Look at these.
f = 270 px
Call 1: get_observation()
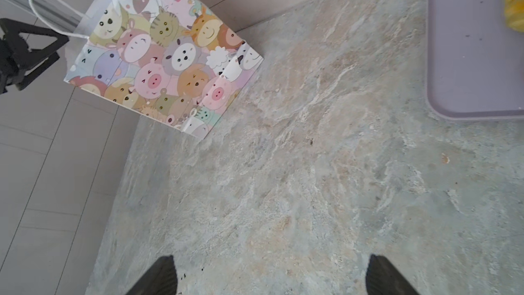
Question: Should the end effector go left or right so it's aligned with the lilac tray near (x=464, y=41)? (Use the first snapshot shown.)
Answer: Right.

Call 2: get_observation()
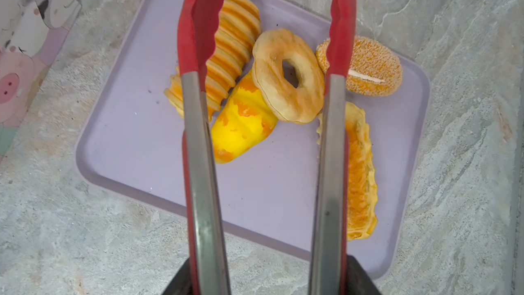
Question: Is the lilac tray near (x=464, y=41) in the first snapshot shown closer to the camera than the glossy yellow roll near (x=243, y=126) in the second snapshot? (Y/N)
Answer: N.

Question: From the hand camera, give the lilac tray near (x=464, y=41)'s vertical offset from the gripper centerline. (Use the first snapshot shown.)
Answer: Up: 0.010 m.

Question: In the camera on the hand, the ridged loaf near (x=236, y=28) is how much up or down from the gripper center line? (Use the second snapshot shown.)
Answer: Up: 0.030 m.

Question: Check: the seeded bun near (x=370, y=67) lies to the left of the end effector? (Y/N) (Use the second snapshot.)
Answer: N.

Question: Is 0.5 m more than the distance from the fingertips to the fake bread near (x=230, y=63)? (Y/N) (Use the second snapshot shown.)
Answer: Y.

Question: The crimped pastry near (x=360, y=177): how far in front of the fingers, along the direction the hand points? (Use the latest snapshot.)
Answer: 0.180 m.

